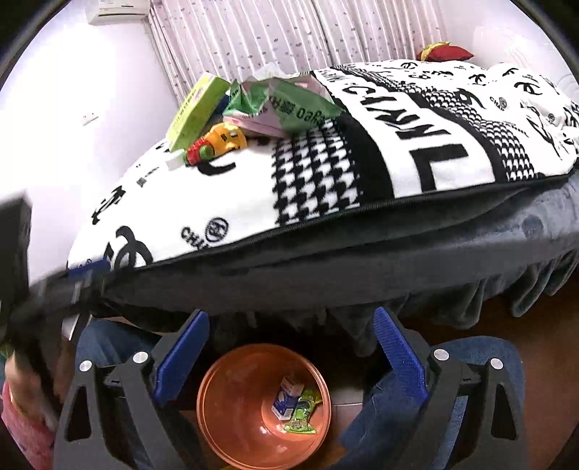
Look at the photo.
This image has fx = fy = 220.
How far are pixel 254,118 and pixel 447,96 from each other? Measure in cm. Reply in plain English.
As the crow flies, pixel 254,118 to pixel 447,96 is 33.7 cm.

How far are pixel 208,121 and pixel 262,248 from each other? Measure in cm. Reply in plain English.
As the crow flies, pixel 208,121 to pixel 262,248 is 24.3 cm.

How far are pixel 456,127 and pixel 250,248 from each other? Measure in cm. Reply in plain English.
As the crow flies, pixel 456,127 to pixel 250,248 is 27.1 cm.

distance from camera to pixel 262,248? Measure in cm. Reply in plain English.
From where the picture was taken, pixel 262,248 is about 19.9 cm away.

